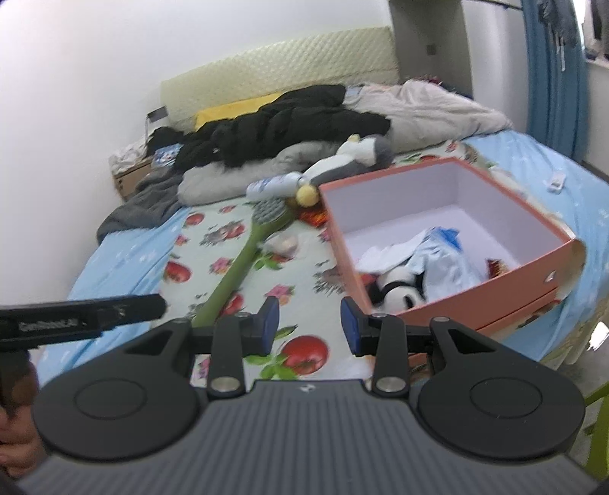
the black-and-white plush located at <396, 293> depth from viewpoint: 35.5 cm.
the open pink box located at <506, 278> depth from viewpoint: 24.9 cm.
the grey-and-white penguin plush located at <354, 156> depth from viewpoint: 69.4 cm.
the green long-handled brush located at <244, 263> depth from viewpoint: 57.5 cm.
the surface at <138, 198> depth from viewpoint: 102.9 cm.
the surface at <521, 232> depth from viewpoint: 37.4 cm.
